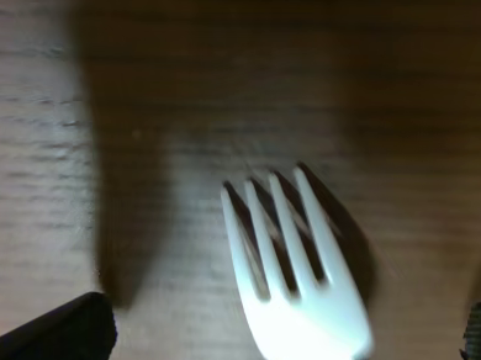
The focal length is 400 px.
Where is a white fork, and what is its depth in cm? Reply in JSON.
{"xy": [310, 326], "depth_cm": 8.9}
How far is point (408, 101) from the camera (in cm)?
7.2
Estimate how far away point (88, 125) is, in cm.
7.4
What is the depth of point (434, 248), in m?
0.09
